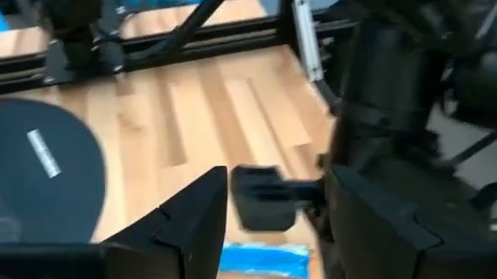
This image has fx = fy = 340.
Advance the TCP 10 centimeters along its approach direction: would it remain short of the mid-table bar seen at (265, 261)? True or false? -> true
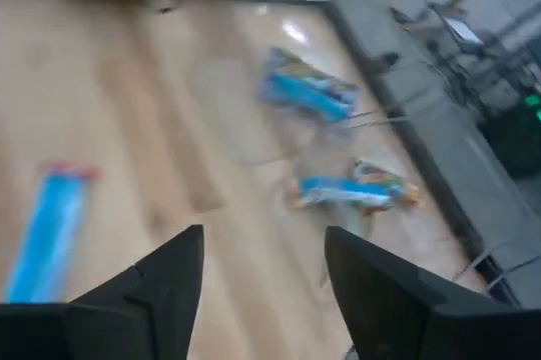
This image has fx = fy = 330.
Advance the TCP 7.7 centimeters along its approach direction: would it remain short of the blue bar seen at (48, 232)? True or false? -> true
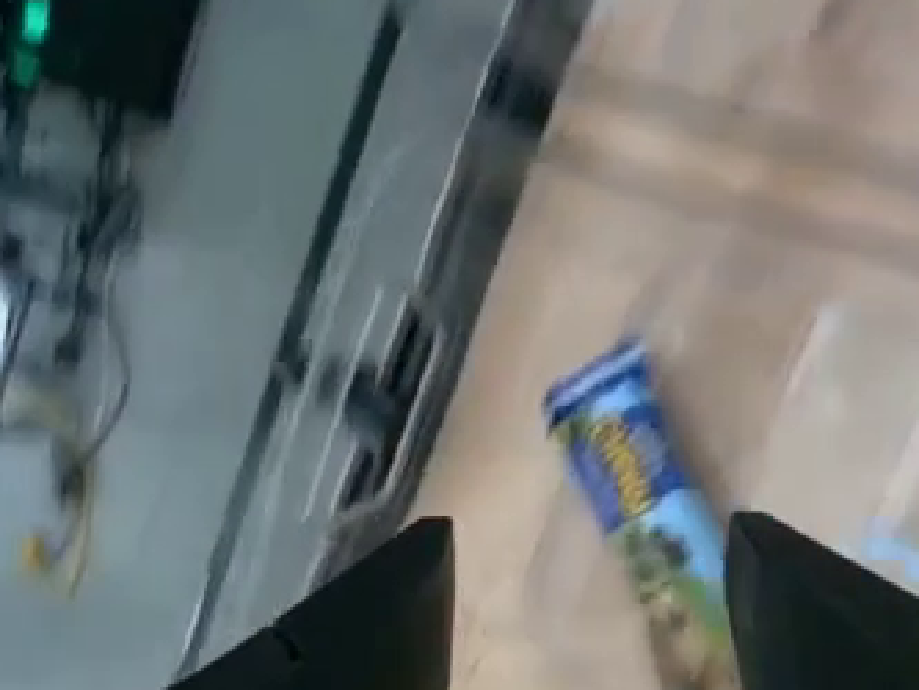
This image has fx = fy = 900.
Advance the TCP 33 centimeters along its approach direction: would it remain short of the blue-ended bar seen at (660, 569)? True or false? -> false
